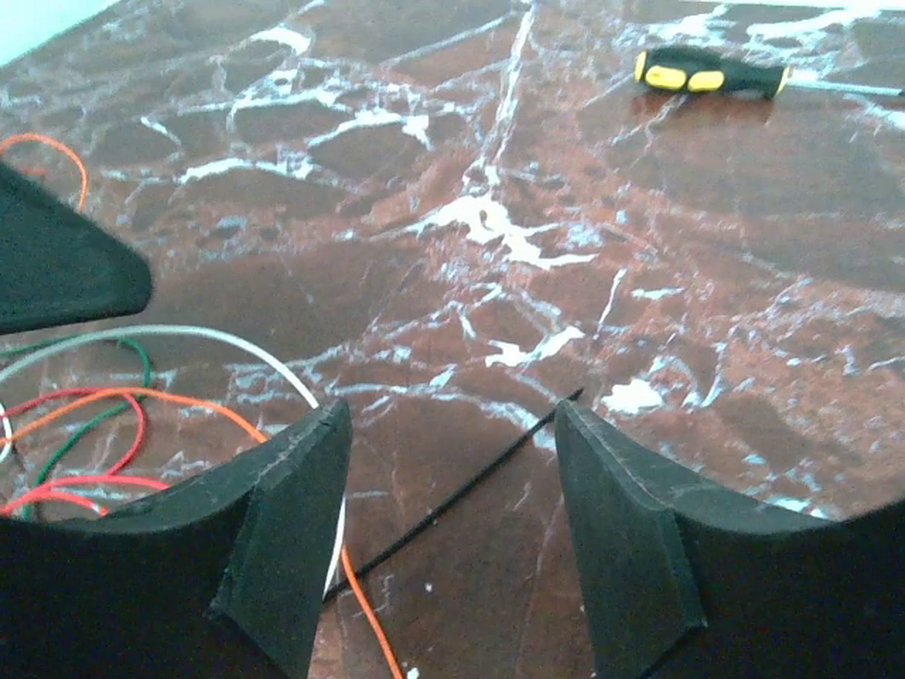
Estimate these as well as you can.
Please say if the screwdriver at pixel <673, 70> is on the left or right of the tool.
The screwdriver at pixel <673, 70>? right.
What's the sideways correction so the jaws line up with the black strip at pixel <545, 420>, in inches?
1.5 inches to the right, approximately.
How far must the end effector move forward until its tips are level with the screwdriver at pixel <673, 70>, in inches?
Around 9.9 inches to go.
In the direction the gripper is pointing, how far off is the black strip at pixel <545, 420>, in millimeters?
31 millimeters more.
